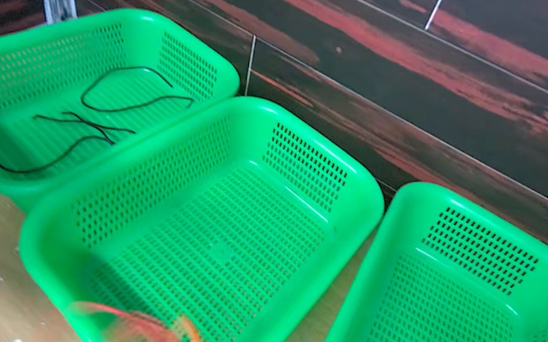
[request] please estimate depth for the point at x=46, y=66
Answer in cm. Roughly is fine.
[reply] 60
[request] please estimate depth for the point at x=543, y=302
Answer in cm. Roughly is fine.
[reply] 51
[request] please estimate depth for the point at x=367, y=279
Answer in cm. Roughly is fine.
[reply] 41
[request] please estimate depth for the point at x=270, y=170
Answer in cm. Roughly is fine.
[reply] 61
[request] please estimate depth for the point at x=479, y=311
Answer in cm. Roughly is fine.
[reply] 53
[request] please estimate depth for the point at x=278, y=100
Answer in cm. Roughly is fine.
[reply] 64
